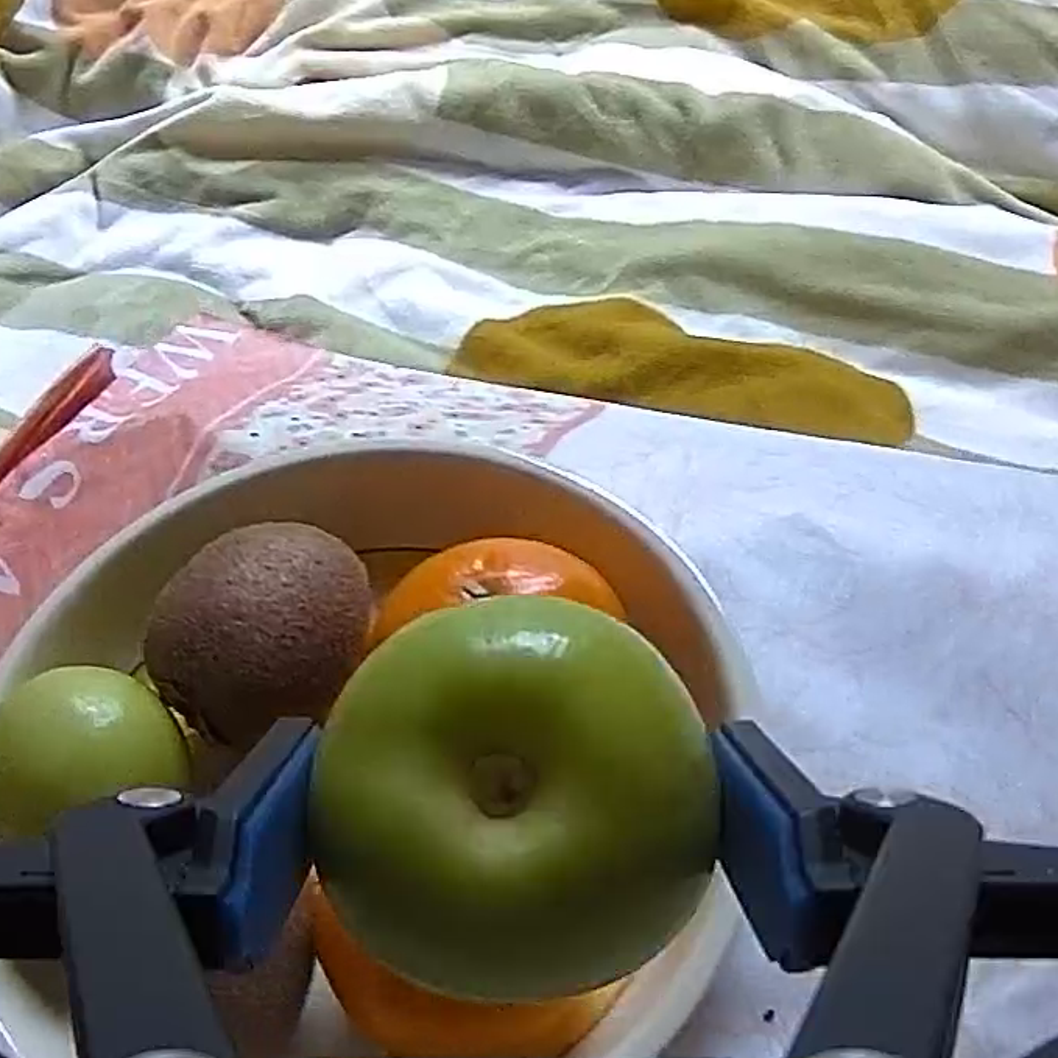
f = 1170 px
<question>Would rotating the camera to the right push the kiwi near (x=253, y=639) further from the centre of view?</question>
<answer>yes</answer>
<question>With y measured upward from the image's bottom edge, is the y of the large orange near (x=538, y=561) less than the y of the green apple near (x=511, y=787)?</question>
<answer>no</answer>
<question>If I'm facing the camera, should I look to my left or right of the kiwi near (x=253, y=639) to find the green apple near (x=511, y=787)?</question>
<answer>left</answer>
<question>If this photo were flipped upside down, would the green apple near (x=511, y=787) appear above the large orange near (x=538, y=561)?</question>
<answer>yes</answer>
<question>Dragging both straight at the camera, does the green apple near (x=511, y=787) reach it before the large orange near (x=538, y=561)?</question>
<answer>yes</answer>
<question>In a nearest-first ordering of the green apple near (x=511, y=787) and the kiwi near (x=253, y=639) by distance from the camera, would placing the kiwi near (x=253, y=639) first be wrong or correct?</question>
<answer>wrong</answer>
